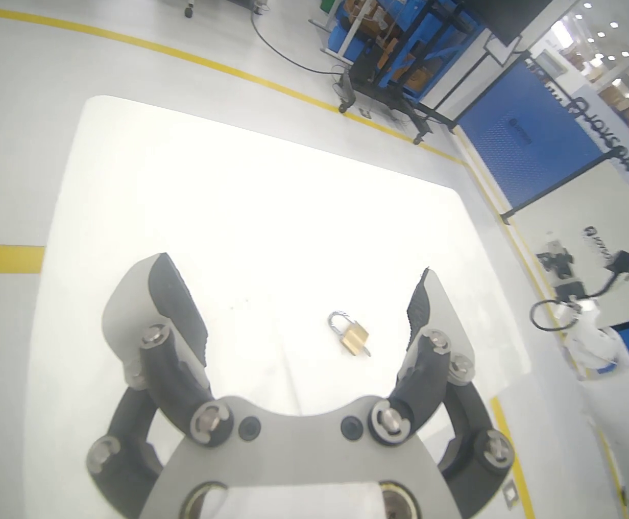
From this vantage point, how far off is point (97,262) (m)? -> 0.27 m
Range to point (503,279) (m)? -> 2.22 m
is point (336,160) further away than 0.3 m from cam -> yes
I'd like the distance from the camera to point (559,440). (in m) -> 1.66 m
How far is point (129,85) from me, looking through this camera (m)? -> 1.18 m
Point (324,22) — depth (m)? -> 3.02 m
